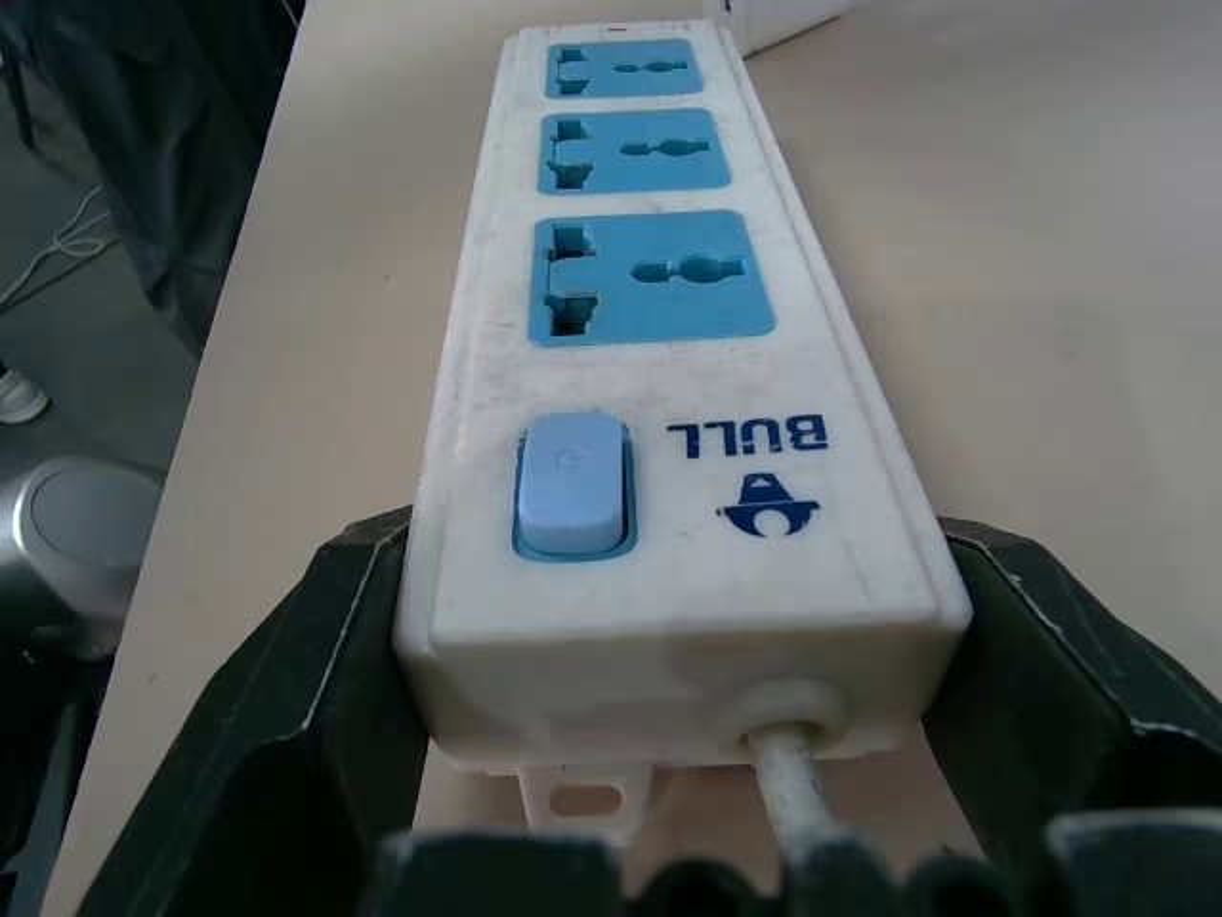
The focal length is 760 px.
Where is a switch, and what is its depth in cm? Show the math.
Position in the image: (569, 482)
Opposite edges: (520, 484), (623, 484)
Size in pixels = 623 − 520 = 103 px
Physical size ≈ 1.1 cm
Depth = focal length × physical size / size in pixels = 760 × 1.1 / 103 = 8.1 cm
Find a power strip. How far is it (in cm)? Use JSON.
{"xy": [676, 553], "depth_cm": 7.4}
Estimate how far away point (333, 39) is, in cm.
29.2
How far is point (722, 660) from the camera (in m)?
0.071
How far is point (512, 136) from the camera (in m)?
0.138
